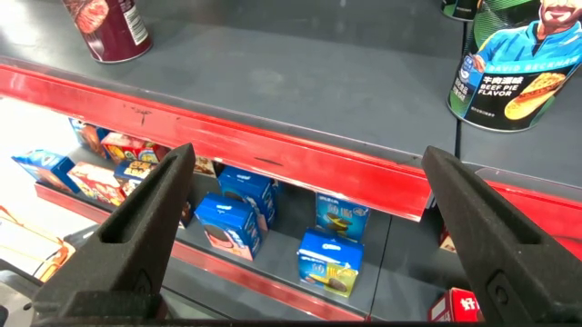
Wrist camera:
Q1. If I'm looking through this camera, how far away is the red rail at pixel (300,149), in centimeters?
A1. 23.9 cm.

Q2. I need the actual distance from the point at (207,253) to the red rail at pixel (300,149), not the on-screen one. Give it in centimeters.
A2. 45.9 cm.

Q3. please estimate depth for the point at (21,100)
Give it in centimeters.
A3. 35.7 cm.

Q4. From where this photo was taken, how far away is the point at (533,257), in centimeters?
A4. 7.2 cm.

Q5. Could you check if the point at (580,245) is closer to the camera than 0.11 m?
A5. No.

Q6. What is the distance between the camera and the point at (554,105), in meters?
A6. 0.238 m.

